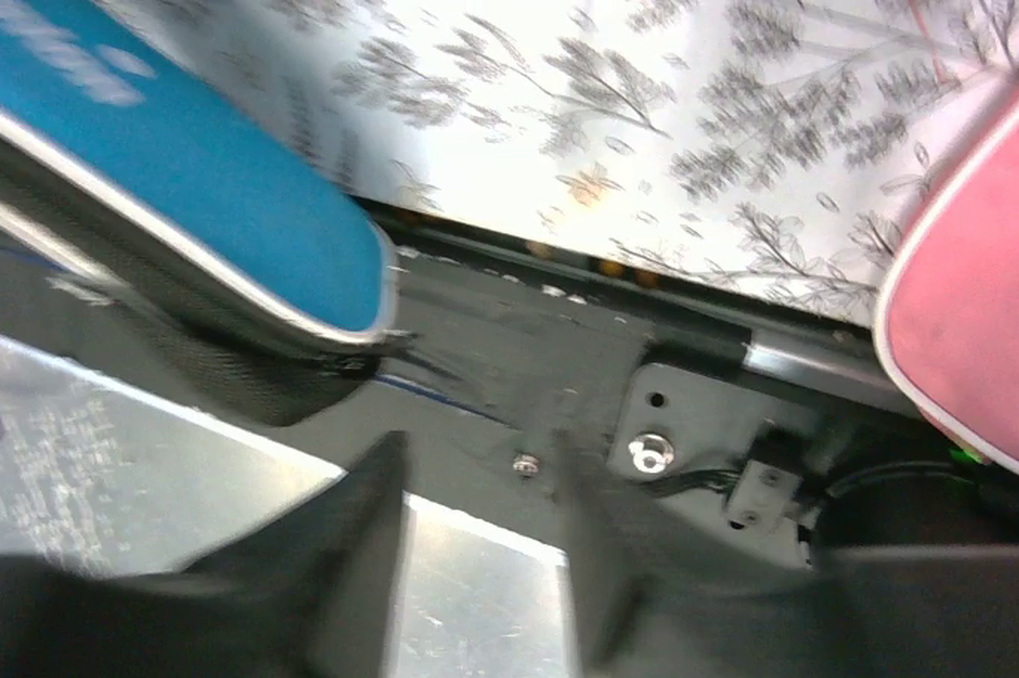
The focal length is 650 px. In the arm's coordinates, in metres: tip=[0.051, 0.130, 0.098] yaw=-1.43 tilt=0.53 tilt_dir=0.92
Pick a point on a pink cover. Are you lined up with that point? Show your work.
Pink cover: pixel (991, 315)
Going straight down, the gripper lands at: (582, 297)
Offset right in the picture: about 0.112 m
Offset up in the picture: about 0.018 m, after correcting for the viewing angle (in raw pixels, the point is below the landing spot)
Picture right, in the arm's axes = (cos(yaw), sin(yaw)) = (cos(-1.43), sin(-1.43)) = (0.140, -0.990)
Picture up, in the arm's axes = (-sin(yaw), cos(yaw)) = (0.990, 0.140)
Move = offset right * picture right + offset up * picture up = 0.112 * (0.140, -0.990) + 0.018 * (0.990, 0.140) = (0.034, -0.108) m
Goal = tip + move = (0.051, 0.130) + (0.034, -0.108) = (0.085, 0.022) m
Distance to move = sqrt(0.034^2 + (-0.108)^2) = 0.113 m
Lined up (within 0.02 m)? 0.113 >= 0.02, so no
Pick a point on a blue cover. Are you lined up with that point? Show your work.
Blue cover: pixel (42, 55)
Going straight down, the gripper lands at: (582, 297)
Offset right in the picture: about -0.119 m
Offset up in the picture: about 0.079 m
Picture right, in the arm's axes = (cos(yaw), sin(yaw)) = (cos(-1.43), sin(-1.43)) = (0.140, -0.990)
Picture up, in the arm's axes = (-sin(yaw), cos(yaw)) = (0.990, 0.140)
Move = offset right * picture right + offset up * picture up = -0.119 * (0.140, -0.990) + 0.079 * (0.990, 0.140) = (0.062, 0.129) m
Goal = tip + move = (0.051, 0.130) + (0.062, 0.129) = (0.113, 0.259) m
Distance to move = sqrt(0.062^2 + 0.129^2) = 0.143 m
Lined up (within 0.02 m)? 0.143 >= 0.02, so no
